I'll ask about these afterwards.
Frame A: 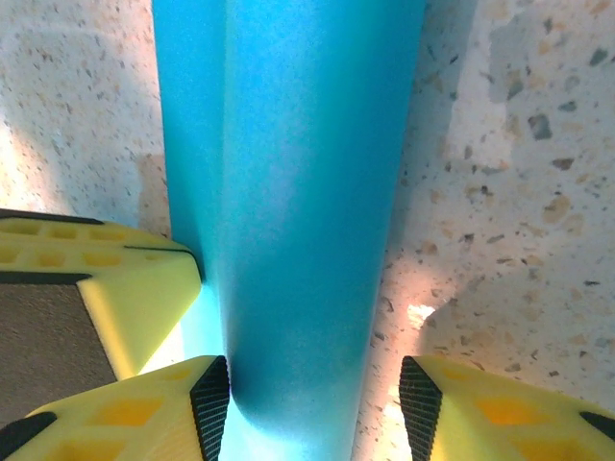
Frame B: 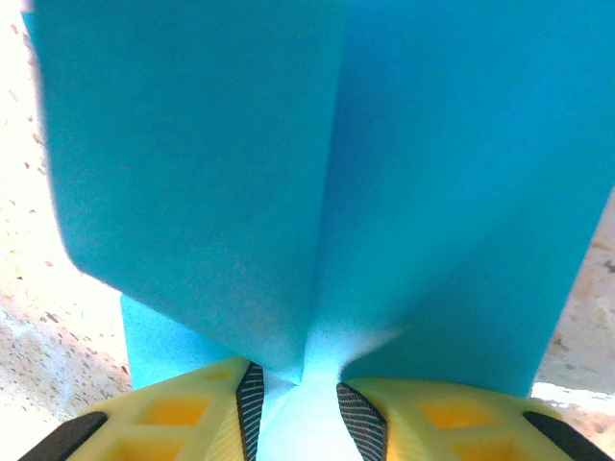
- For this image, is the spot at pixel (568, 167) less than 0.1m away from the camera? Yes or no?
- yes
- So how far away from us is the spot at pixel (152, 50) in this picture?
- 0.066m
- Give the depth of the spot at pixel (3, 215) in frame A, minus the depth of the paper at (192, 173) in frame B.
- 0.045m
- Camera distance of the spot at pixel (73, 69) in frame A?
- 0.130m
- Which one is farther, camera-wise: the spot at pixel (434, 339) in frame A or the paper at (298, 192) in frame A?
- the spot at pixel (434, 339) in frame A
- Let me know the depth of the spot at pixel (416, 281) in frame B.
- 0.069m
